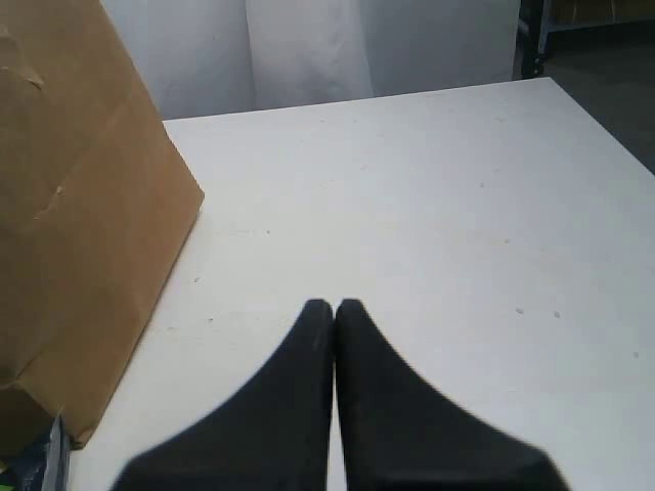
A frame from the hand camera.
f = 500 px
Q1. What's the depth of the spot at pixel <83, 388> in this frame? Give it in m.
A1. 0.297 m

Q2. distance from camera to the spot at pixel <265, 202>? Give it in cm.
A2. 49.1 cm

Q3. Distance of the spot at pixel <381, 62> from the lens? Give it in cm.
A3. 77.5 cm

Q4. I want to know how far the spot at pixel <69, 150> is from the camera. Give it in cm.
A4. 28.7 cm

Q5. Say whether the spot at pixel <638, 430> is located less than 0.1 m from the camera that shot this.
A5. no

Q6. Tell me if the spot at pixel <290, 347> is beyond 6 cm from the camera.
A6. yes

